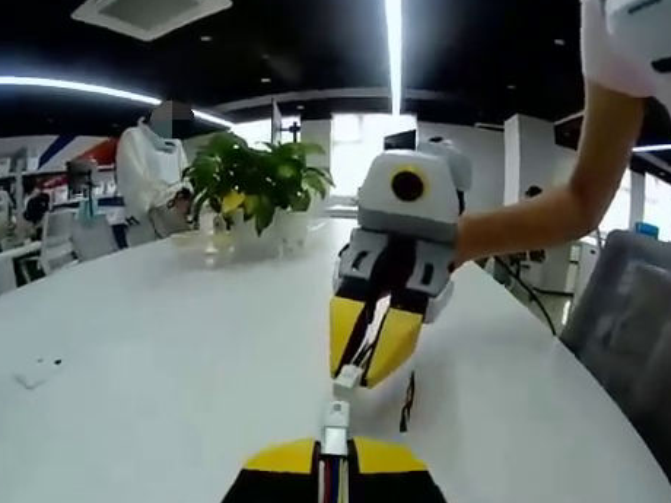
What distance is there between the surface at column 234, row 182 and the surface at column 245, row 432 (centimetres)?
~60.8 centimetres.
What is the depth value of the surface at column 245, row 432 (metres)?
~0.183 metres.
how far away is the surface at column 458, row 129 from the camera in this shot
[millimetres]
~4734 millimetres.
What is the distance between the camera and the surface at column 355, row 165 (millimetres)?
~5312 millimetres.
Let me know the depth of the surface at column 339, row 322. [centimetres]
~17.1 centimetres.
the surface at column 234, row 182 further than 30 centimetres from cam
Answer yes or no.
Yes.
